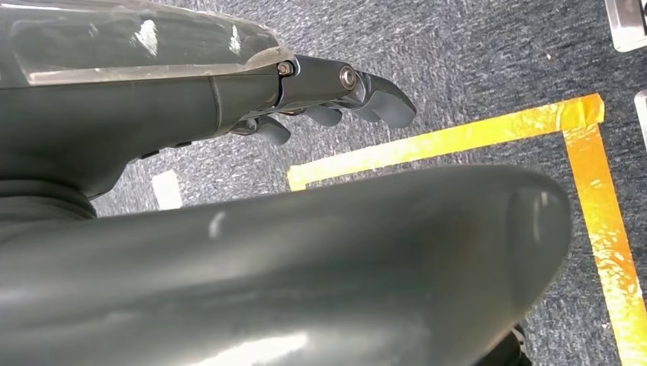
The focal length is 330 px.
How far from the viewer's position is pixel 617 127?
23.20 inches

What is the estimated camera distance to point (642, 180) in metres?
0.58

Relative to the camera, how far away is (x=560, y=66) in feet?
2.02

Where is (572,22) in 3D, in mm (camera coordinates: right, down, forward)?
(458, -300, 600)

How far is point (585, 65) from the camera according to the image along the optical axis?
0.60 m

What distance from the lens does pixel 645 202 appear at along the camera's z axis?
0.58 m

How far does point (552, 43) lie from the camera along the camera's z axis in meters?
0.62

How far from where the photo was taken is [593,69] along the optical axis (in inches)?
23.38

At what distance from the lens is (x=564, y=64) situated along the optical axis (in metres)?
0.61

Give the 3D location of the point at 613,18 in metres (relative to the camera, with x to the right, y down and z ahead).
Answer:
(0.509, -0.294, 0.576)

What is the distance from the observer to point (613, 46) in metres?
0.58
